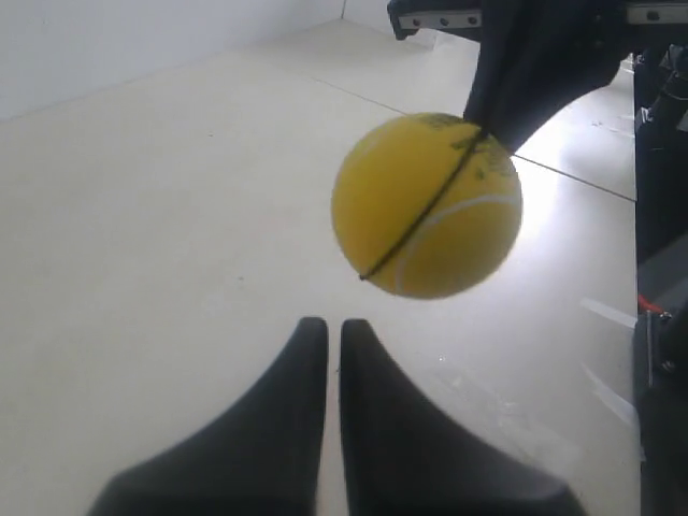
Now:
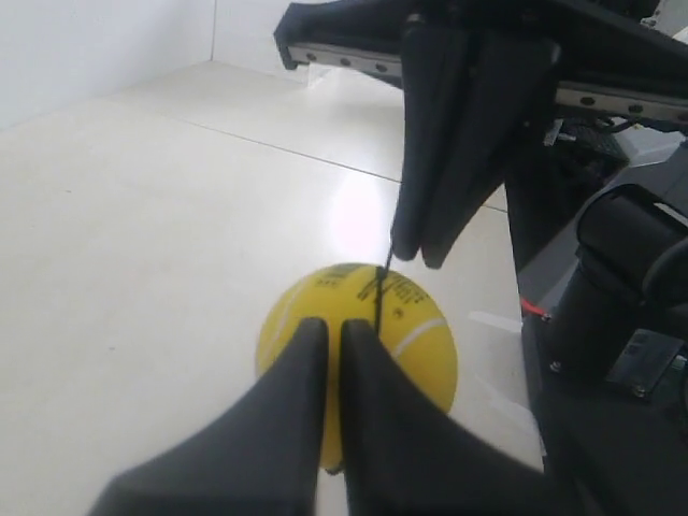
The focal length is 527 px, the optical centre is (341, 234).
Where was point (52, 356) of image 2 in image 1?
[191, 280]
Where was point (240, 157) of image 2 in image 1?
[361, 118]
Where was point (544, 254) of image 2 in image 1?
[667, 251]
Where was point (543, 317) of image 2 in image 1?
[662, 315]
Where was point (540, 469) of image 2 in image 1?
[636, 462]
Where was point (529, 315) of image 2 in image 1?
[647, 312]
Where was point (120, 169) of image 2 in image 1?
[253, 119]
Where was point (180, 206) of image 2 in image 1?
[303, 160]
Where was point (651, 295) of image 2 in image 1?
out of view
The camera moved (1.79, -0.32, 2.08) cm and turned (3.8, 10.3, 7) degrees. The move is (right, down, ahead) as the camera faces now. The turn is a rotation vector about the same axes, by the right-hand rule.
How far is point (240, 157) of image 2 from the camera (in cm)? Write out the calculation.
In image 1: (361, 118)
Lens distortion: small
Corrected for the turn = (361, 118) rotated by (-3.8, -10.3, -7) degrees = (254, 157)
Parallax in x = 254 - 240 = 14 px
Pixels from centre = 254 - 341 = -87 px
Depth = (focal length × move right - pixels from centre × move ahead) / parallax = (527 × 1.79 - (-87) × 2.08) / 14 = (943.33 - (-180.96)) / 14 = 1124.29 / 14 = 80.3 cm
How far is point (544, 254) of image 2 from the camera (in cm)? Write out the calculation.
In image 1: (667, 251)
Lens distortion: small
Corrected for the turn = (667, 251) rotated by (-3.8, -10.3, -7) degrees = (550, 252)
Parallax in x = 550 - 544 = 6 px, too small to triangulate
Depth ≈ 137.7 cm
